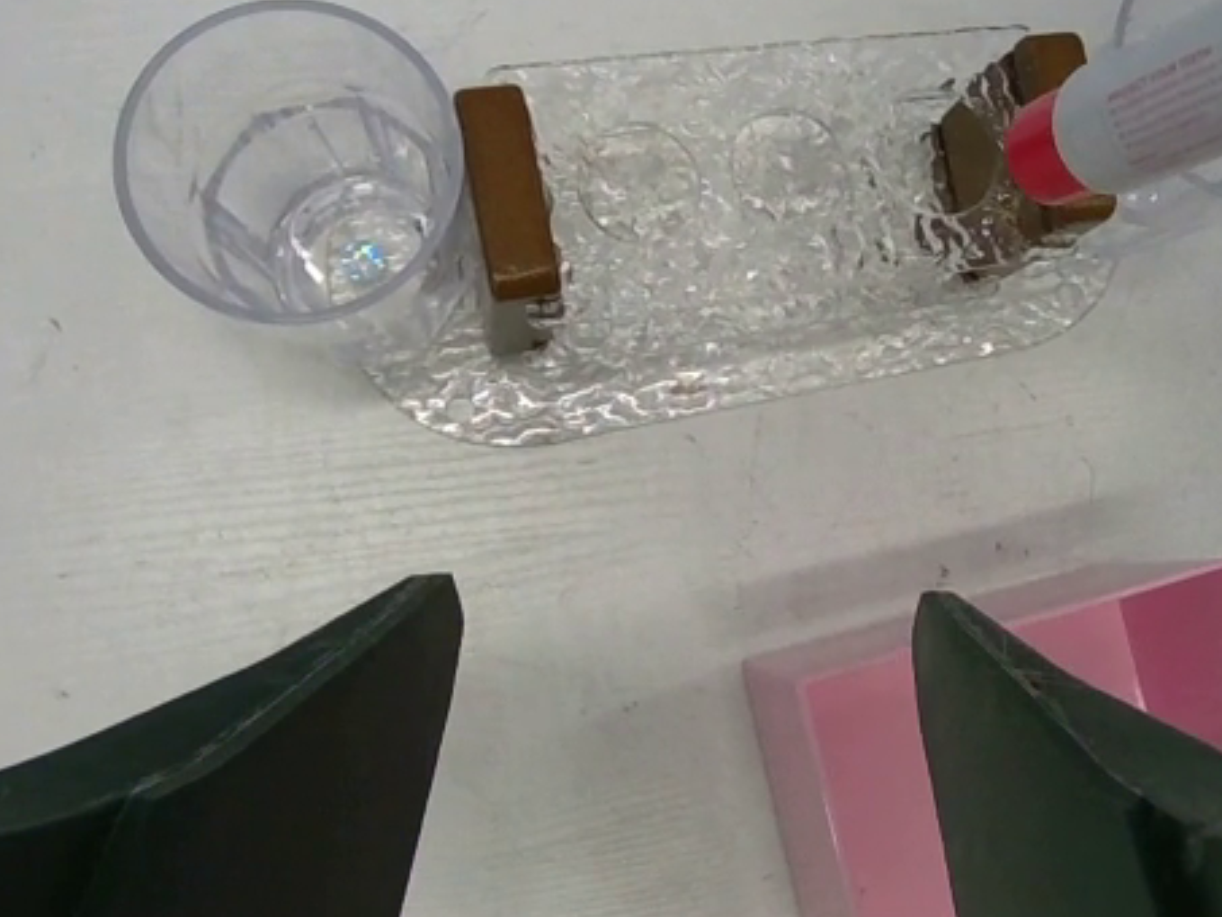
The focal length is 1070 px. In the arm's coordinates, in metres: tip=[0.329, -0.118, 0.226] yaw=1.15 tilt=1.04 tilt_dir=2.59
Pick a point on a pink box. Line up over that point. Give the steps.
Pink box: pixel (1158, 635)
Spot straight below the gripper: (569, 623)
Gap right in the picture ≈ 0.204 m
Gap up in the picture ≈ -0.002 m
Picture right, in the arm's axes = (cos(yaw), sin(yaw)) = (cos(1.15), sin(1.15)) = (0.408, 0.913)
Picture up, in the arm's axes = (-sin(yaw), cos(yaw)) = (-0.913, 0.408)
Move = gap right × picture right + gap up × picture up = 0.204 × (0.408, 0.913) + (-0.002) × (-0.913, 0.408) = (0.085, 0.185) m
Goal = tip + move = (0.329, -0.118) + (0.085, 0.185) = (0.414, 0.067) m
Length of the move = √(0.085² + 0.185²) = 0.204 m
Lined up to begin with (within 0.02 m)? 0.204 ≥ 0.02, so no
